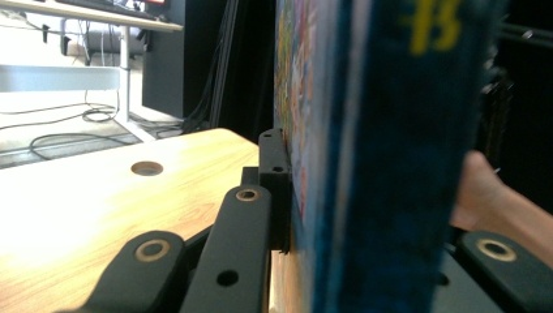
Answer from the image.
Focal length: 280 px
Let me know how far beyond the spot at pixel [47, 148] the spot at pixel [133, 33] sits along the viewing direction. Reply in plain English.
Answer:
The spot at pixel [133, 33] is farther from the camera than the spot at pixel [47, 148] by 0.41 metres.
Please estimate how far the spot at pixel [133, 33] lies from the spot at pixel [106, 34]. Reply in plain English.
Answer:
The distance of the spot at pixel [133, 33] from the spot at pixel [106, 34] is about 0.49 metres.
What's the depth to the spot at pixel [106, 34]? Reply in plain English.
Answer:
The spot at pixel [106, 34] sits 2.25 metres from the camera.
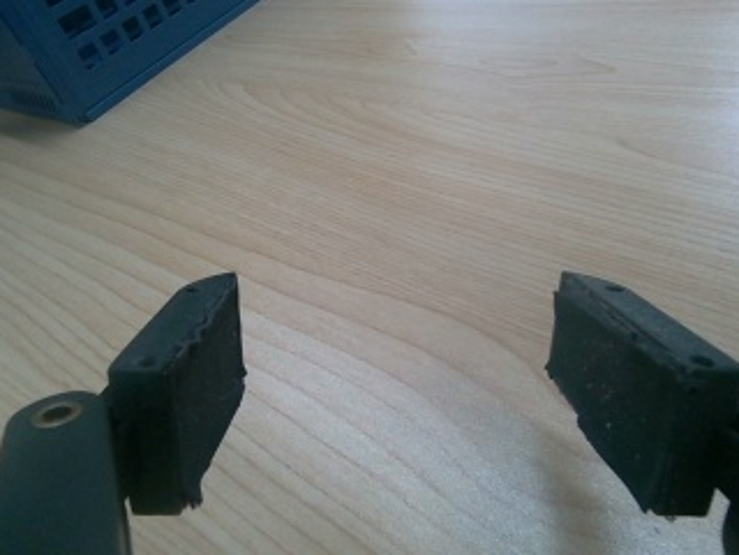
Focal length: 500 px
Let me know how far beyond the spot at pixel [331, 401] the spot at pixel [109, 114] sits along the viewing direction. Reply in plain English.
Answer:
The spot at pixel [109, 114] is farther from the camera than the spot at pixel [331, 401] by 0.16 metres.
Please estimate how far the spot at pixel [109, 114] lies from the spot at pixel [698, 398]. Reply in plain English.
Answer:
The distance of the spot at pixel [109, 114] from the spot at pixel [698, 398] is about 0.34 metres.
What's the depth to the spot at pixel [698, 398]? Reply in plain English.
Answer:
The spot at pixel [698, 398] sits 0.07 metres from the camera.
